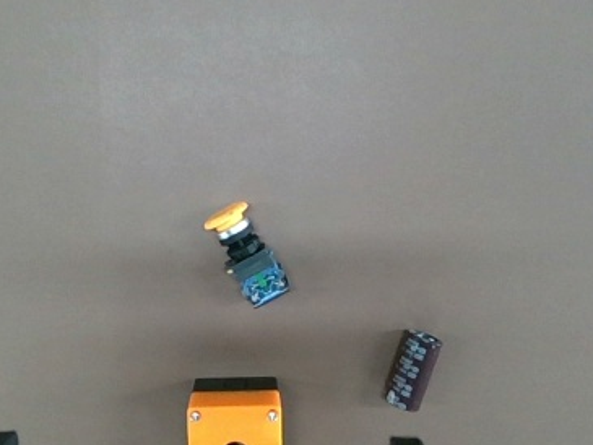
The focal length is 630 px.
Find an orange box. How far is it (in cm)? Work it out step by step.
Position in the image: (234, 414)
Endpoints: (187, 441), (281, 439)
Size in pixels = sqrt((281 - 187)^2 + (441 - 439)^2) = 94 px
Real size ≈ 7.2 cm
Depth = focal length * real size / size in pixels = 630 * 7.2 / 94 = 48.3 cm
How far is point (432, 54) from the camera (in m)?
0.503
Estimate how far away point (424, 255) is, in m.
0.524
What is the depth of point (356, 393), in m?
0.540
